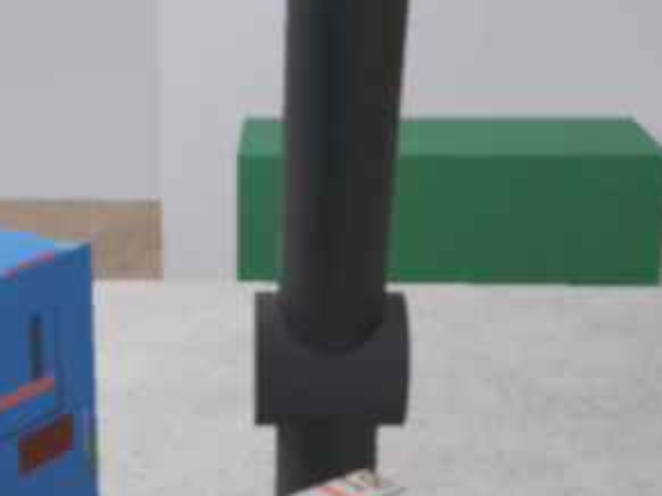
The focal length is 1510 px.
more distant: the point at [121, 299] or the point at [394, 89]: point at [121, 299]
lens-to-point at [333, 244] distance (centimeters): 55
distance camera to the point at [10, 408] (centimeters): 44
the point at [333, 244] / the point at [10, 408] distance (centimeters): 15
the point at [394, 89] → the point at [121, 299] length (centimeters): 59
